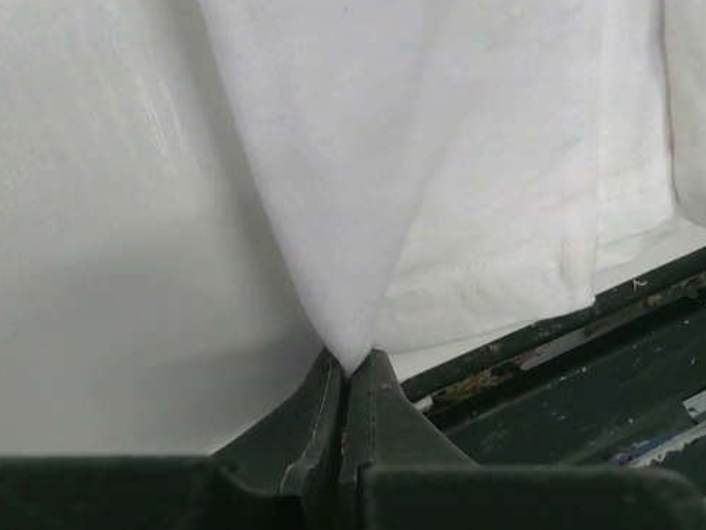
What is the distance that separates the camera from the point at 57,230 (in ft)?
0.37

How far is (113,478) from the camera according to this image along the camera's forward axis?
1.34 inches

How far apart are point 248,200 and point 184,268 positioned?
21 millimetres

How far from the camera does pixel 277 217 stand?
120 mm

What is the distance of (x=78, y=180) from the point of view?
111 mm

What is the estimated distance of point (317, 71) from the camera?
0.368 ft

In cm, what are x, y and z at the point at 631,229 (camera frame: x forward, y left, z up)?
(15.7, -7.9, 1.0)

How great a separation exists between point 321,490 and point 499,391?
0.14m

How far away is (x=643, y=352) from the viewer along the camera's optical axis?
19.9cm

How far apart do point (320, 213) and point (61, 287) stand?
5.6 cm

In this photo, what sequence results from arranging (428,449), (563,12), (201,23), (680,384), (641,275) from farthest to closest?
(680,384) > (641,275) > (563,12) > (201,23) > (428,449)

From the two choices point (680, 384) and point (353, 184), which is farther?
point (680, 384)

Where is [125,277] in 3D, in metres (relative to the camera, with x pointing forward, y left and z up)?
(0.123, 0.048, -0.003)

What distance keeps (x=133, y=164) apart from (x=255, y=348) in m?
0.05

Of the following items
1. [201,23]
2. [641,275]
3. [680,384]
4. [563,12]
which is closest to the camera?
[201,23]

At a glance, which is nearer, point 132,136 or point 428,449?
point 428,449

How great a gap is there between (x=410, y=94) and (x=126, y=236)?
66mm

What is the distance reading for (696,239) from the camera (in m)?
0.19

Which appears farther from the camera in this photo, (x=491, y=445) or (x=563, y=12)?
(x=491, y=445)

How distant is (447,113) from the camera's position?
128 mm

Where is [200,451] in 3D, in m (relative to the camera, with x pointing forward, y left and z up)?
(0.150, 0.040, -0.049)

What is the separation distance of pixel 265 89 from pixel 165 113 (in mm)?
20

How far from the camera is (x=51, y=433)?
0.13 meters
